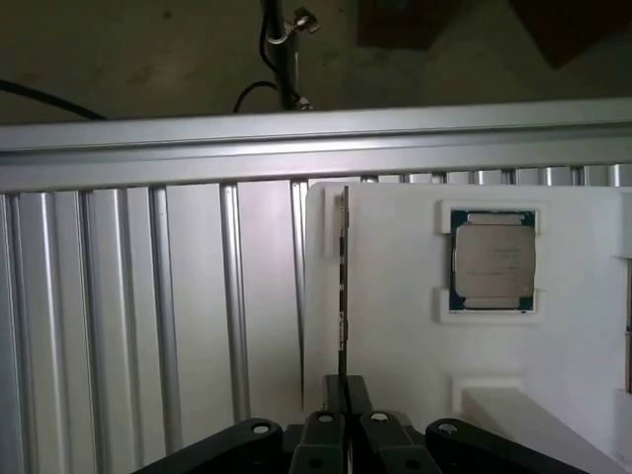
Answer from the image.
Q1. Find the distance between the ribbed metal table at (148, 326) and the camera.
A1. 21.7 cm

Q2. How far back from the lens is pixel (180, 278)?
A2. 21.8 cm

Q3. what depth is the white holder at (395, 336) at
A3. 21.2 cm

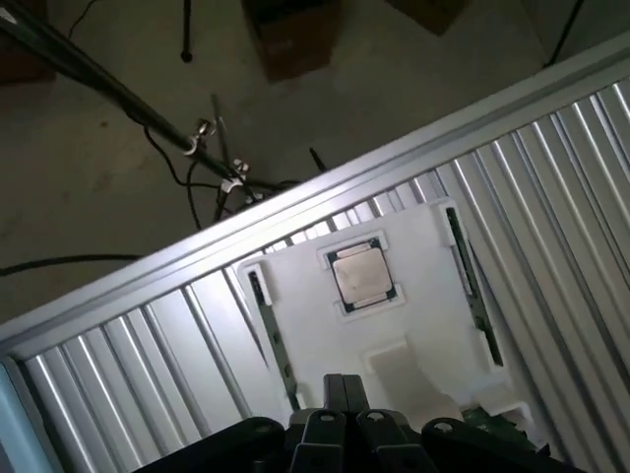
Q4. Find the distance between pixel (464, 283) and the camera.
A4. 33.0 cm

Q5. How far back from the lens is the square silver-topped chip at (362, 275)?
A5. 31.9 cm

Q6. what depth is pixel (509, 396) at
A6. 31.1 cm

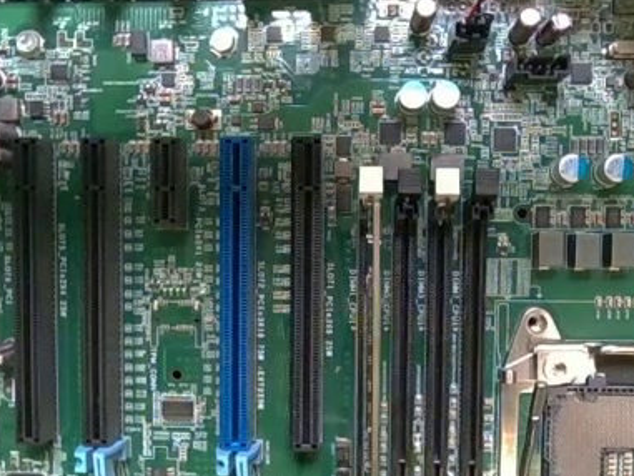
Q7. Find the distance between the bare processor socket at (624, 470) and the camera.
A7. 18.8 cm

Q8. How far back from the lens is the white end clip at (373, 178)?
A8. 17.9 cm

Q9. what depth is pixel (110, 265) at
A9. 19.8 cm

